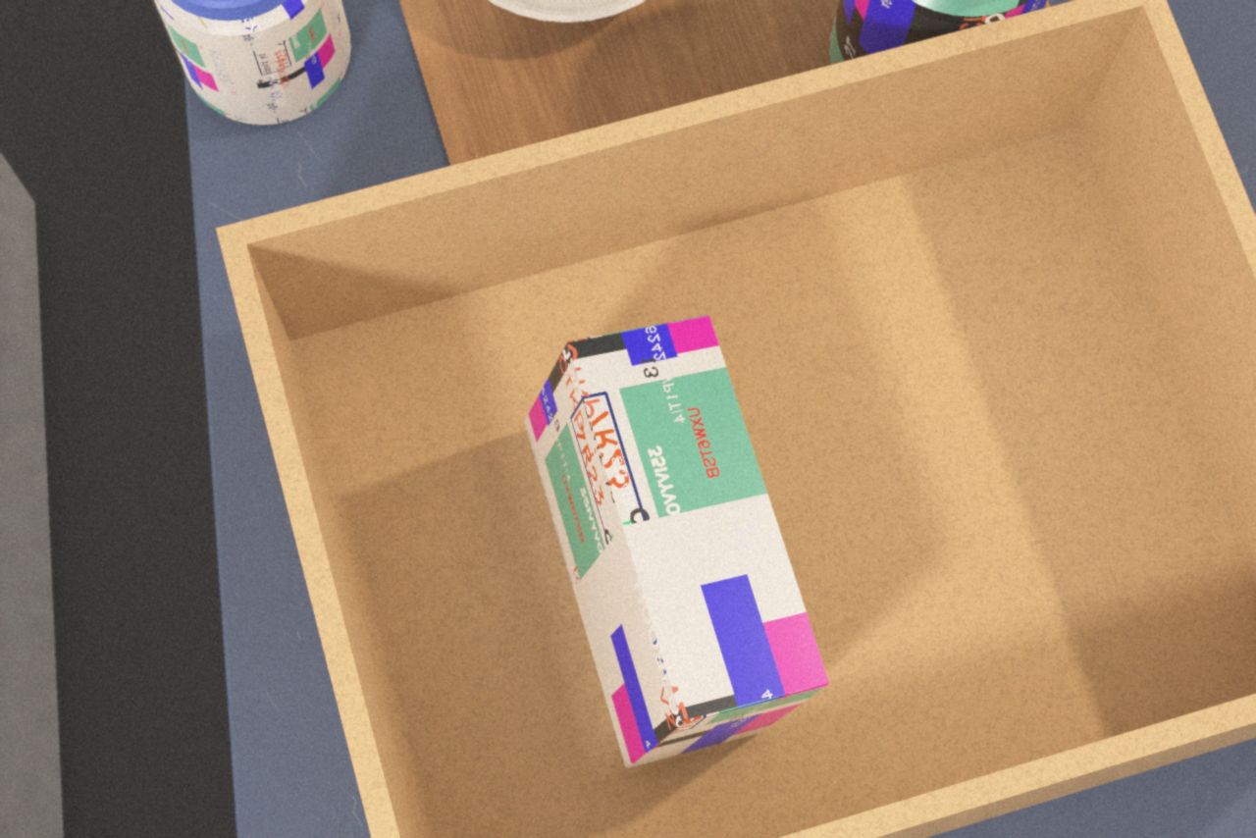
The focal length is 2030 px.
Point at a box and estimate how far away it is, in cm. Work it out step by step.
Pixel: (671, 541)
Edges: (612, 332), (731, 740)
Apparent span = sqrt((731 - 612)^2 + (740 - 332)^2) = 425 px
Actual span ≈ 17.6 cm
Depth = focal length * actual span / apparent span = 2030 * 17.6 / 425 = 84.1 cm
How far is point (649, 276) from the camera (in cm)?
92.6
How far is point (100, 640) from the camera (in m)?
1.563
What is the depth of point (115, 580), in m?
1.577
